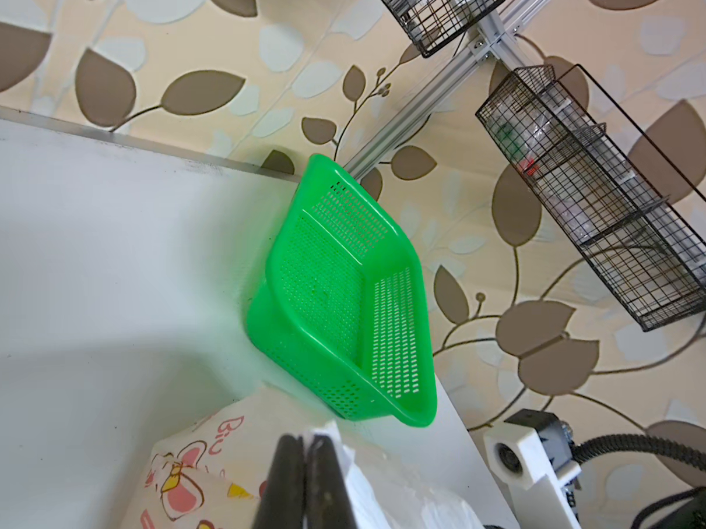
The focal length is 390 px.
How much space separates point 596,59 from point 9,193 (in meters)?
0.826

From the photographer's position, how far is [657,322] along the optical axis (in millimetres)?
534

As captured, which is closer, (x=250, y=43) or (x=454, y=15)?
(x=454, y=15)

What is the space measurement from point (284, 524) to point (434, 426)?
2.048ft

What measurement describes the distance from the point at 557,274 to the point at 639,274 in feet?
0.516

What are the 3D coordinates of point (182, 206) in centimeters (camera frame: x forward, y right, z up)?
(46.6, -21.7, 6.9)

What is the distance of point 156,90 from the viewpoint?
0.444 metres

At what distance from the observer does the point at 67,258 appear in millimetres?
323

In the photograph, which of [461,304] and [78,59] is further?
[461,304]

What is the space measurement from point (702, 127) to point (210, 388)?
2.444ft

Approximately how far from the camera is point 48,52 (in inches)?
13.39

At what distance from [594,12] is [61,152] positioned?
81.0 centimetres

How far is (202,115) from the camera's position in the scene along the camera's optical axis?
0.516m

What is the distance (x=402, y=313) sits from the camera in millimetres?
621

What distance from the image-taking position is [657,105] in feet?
2.088

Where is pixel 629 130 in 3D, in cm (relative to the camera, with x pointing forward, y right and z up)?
(65.0, 42.3, 19.8)

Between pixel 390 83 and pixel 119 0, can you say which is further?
pixel 390 83

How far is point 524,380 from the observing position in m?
0.749

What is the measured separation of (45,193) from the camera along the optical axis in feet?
1.094

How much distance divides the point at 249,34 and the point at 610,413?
2.478ft

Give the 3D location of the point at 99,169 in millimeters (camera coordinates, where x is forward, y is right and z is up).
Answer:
(394, -282, 98)

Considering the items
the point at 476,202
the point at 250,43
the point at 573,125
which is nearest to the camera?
the point at 250,43

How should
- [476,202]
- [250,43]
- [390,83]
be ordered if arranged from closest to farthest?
[250,43] < [390,83] < [476,202]
